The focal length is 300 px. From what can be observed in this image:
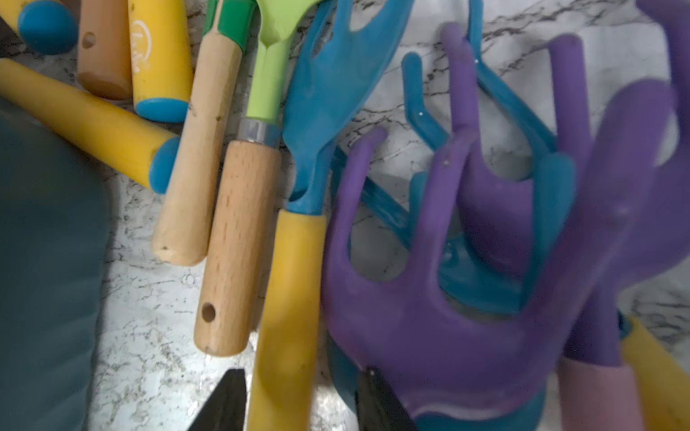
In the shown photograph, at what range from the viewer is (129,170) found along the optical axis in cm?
11.4

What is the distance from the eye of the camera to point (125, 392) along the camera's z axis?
131 mm

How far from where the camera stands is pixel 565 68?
0.121 meters

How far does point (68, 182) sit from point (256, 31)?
101 mm

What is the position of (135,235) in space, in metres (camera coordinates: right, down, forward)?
(-0.104, 0.009, 0.135)

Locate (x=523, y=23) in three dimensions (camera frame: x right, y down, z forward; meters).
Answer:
(0.073, -0.075, 0.139)

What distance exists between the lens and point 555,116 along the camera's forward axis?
0.123 metres

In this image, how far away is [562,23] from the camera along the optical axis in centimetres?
13.9

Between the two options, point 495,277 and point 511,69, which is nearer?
point 495,277

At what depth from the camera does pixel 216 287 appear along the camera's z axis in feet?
0.367

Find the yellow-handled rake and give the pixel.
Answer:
(291, 305)

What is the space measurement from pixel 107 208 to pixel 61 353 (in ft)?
0.200

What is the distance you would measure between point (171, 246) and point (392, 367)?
0.285 feet

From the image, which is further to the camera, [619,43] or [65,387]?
[619,43]

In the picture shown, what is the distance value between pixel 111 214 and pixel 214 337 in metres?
0.084

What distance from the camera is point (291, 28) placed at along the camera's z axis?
125 millimetres

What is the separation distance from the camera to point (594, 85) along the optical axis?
0.451 ft

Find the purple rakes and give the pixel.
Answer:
(464,328)
